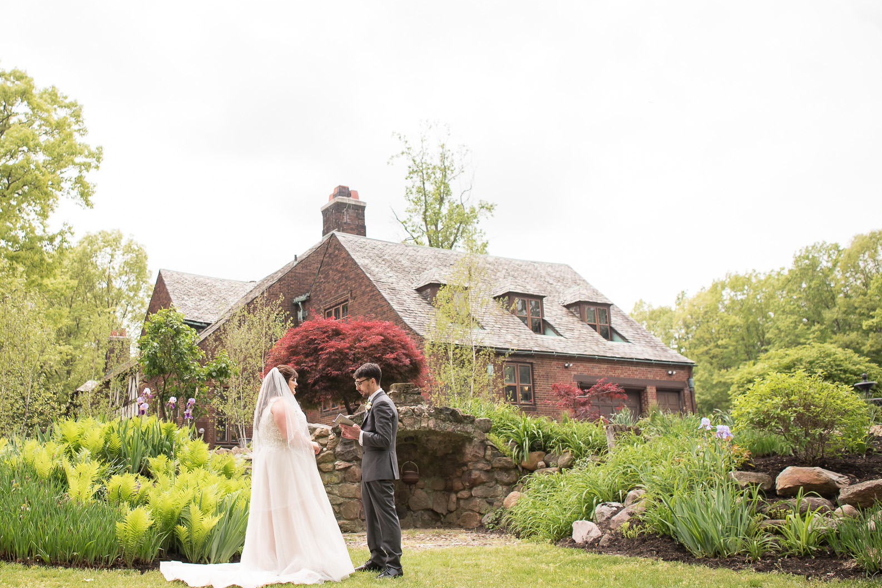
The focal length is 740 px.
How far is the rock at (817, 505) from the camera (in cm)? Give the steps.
Edge pixels: (796, 506), (833, 506)
Physical size ≈ 35.6 cm
Size in the image = 833 - 796 = 37 px
Depth = focal length × physical size / size in the image = 740 × 35.6 / 37 = 712.0 cm
